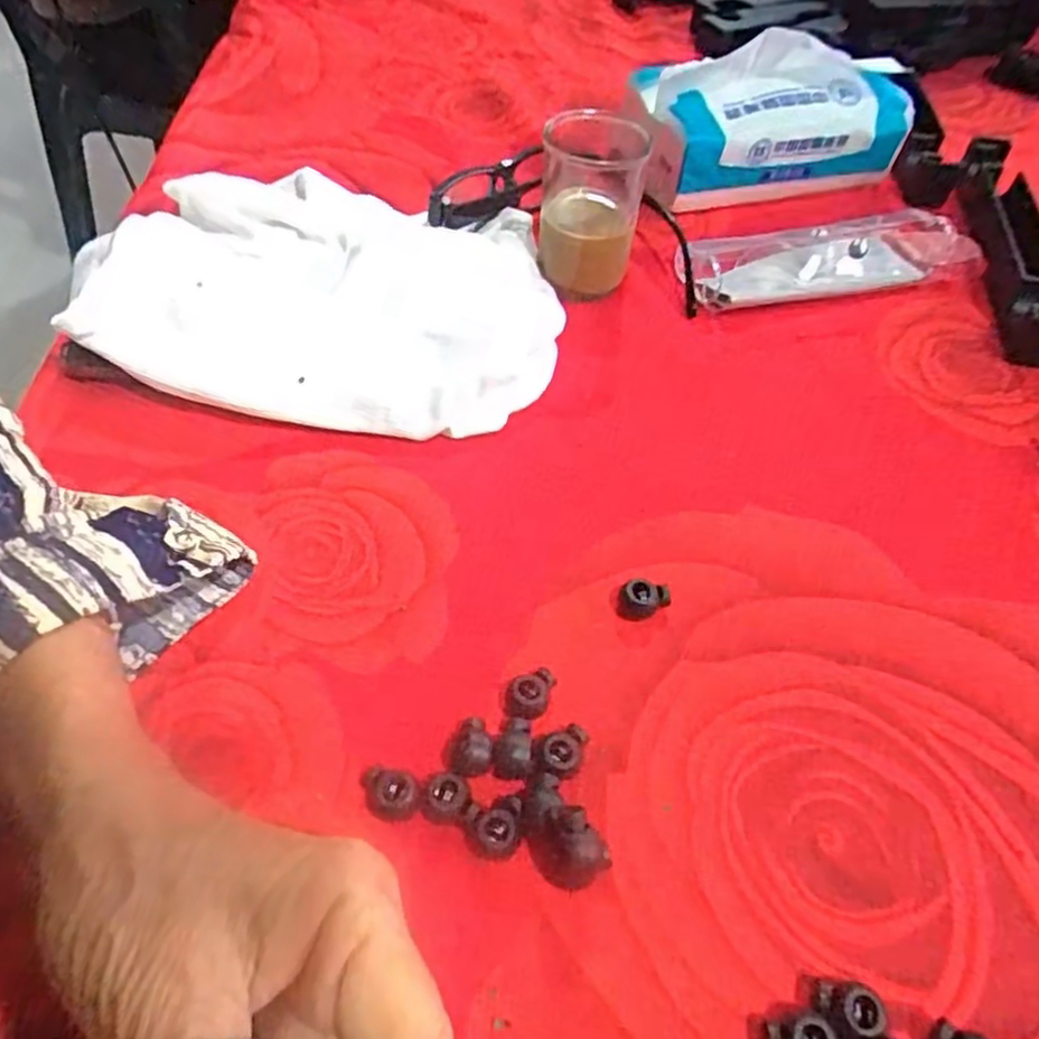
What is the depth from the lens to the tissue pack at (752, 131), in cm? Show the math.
Opposite edges: (632, 117), (904, 71)
Real size parallel to the image plane ≈ 17.1 cm
Apparent size = √((904 − 632)² + (117 − 71)²) = 276 px
Focal length ≈ 750 px
Depth = focal length × real size ÷ apparent size = 750 × 17.1 ÷ 276 = 46.5 cm
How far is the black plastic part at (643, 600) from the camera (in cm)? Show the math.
Opposite edges: (615, 600), (671, 600)
Real size parallel to the image plane ≈ 2.2 cm
Apparent size = 671 − 615 = 56 px
Depth = focal length × real size ÷ apparent size = 750 × 2.2 ÷ 56 = 29.5 cm
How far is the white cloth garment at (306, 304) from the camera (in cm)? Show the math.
Opposite edges: (77, 255), (558, 355)
Real size parallel to the image plane ≈ 24.8 cm
Apparent size = √((558 − 77)² + (355 − 255)²) = 491 px
Depth = focal length × real size ÷ apparent size = 750 × 24.8 ÷ 491 = 37.9 cm
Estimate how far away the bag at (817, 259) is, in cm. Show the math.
Opposite edges: (693, 281), (972, 240)
Real size parallel to the image plane ≈ 16.0 cm
Apparent size = √((972 − 693)² + (281 − 240)²) = 282 px
Depth = focal length × real size ÷ apparent size = 750 × 16.0 ÷ 282 = 42.6 cm
